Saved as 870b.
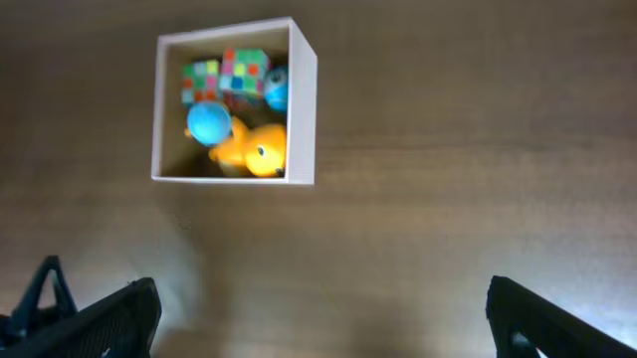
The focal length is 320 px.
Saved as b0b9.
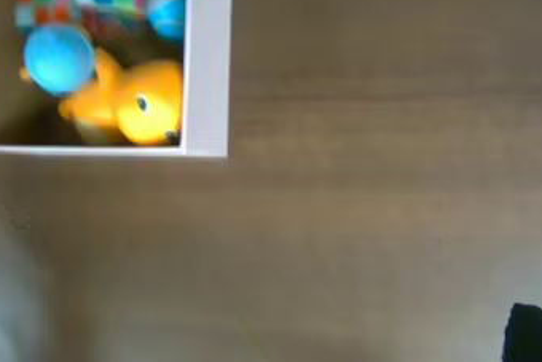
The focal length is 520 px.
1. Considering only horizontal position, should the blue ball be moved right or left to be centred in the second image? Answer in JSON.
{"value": "right"}
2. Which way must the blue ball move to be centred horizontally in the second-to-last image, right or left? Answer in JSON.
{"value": "right"}
